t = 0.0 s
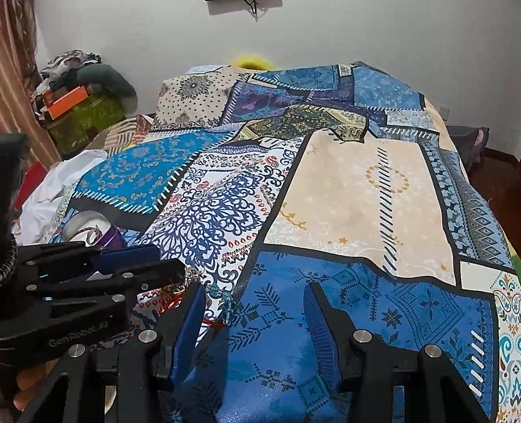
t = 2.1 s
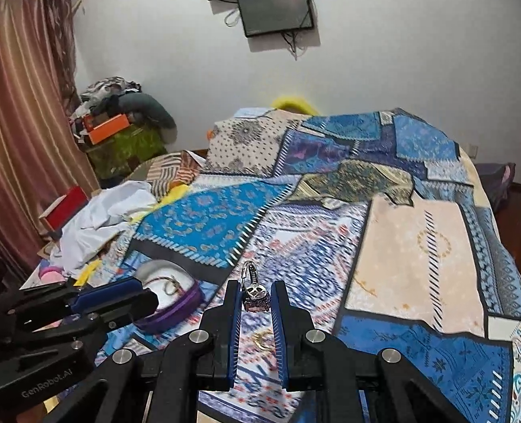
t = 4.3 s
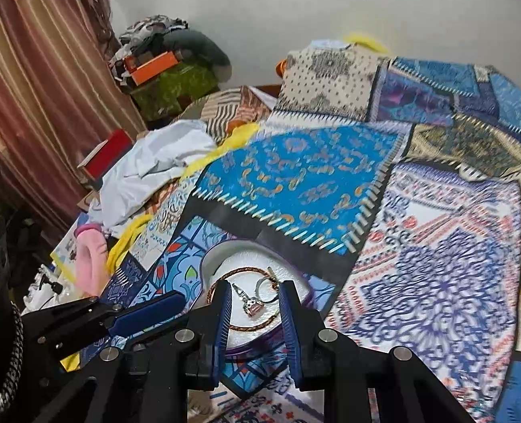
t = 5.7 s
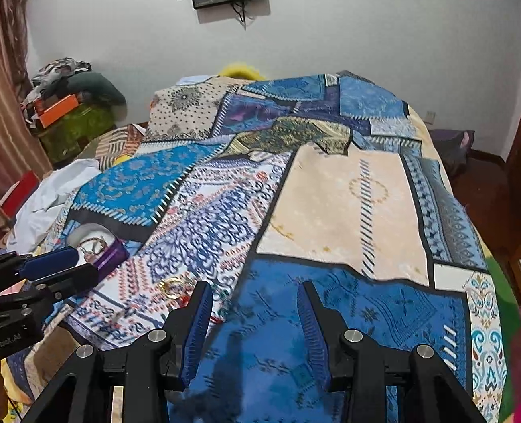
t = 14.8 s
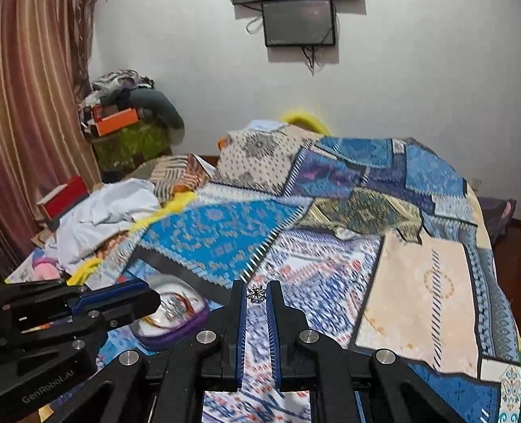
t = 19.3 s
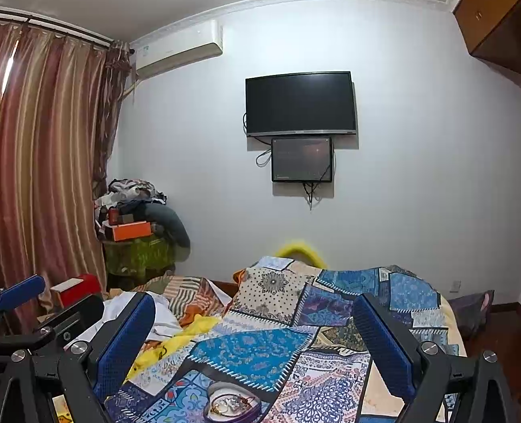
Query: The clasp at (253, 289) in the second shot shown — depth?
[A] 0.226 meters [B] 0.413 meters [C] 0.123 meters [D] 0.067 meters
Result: C
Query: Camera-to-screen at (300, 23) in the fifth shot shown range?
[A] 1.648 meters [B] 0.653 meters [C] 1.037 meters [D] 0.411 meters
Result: C
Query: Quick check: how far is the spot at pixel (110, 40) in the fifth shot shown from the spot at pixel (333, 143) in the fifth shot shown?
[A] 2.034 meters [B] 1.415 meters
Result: A
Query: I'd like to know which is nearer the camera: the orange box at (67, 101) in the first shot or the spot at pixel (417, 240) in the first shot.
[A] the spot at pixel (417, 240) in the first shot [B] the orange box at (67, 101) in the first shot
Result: A
